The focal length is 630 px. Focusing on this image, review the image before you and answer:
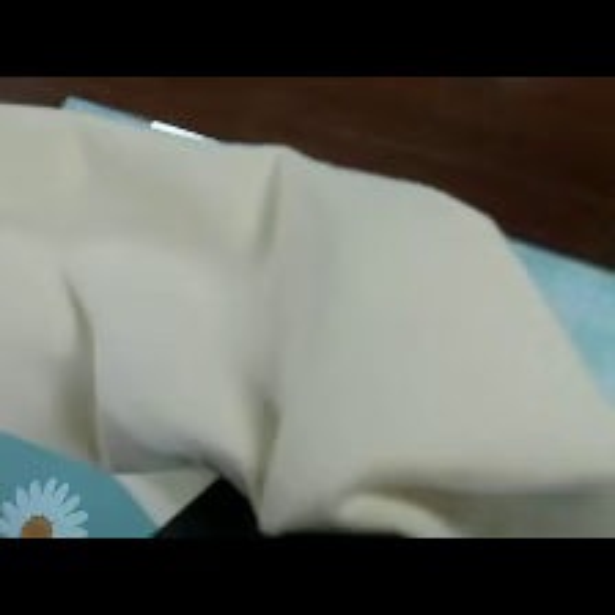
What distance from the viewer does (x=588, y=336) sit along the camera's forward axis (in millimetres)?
577

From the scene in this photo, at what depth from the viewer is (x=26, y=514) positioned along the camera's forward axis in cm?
69.3

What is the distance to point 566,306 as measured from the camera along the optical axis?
0.59m

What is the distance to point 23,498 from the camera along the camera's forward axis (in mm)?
701

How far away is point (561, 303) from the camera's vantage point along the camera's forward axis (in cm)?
58.7

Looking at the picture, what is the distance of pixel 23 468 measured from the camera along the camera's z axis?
71.4 centimetres

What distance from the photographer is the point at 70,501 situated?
0.68 meters

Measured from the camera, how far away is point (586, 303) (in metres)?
0.59

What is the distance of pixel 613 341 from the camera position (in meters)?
0.57
